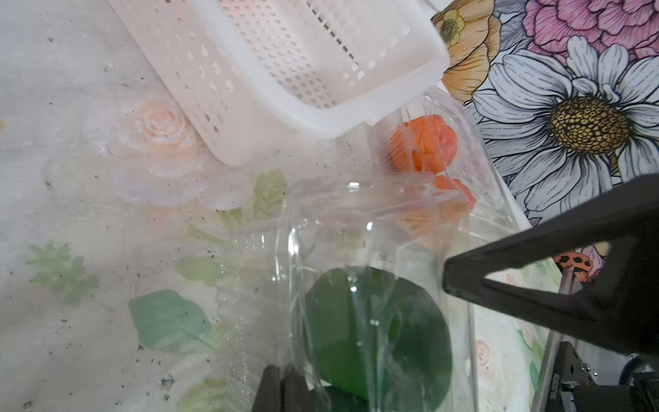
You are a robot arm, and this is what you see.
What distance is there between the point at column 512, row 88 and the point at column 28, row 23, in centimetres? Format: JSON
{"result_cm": 68.6}
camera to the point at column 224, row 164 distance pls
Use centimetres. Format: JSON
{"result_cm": 20.8}
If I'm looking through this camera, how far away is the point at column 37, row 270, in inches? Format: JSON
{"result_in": 4.7}
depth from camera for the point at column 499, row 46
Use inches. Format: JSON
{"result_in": 23.8}
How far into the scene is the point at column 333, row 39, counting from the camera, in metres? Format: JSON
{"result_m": 0.342}
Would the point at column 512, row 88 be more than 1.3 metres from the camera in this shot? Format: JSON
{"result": false}
